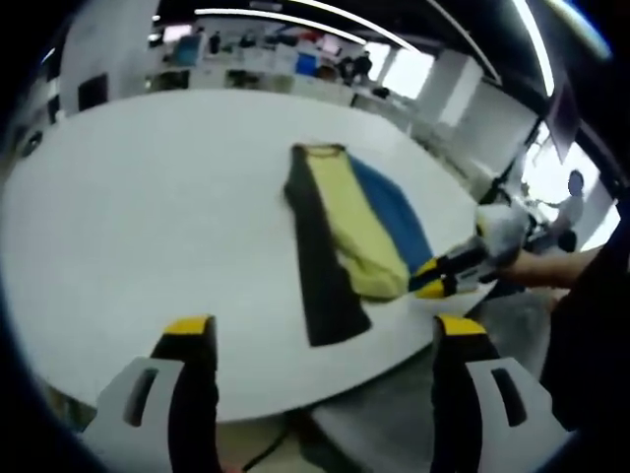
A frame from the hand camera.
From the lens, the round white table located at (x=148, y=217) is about 0.24 meters away.
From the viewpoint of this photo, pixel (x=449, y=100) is 3.01 meters away.
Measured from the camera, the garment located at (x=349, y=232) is 0.32 meters away.
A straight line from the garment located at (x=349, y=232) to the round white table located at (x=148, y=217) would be 0.32 meters long.
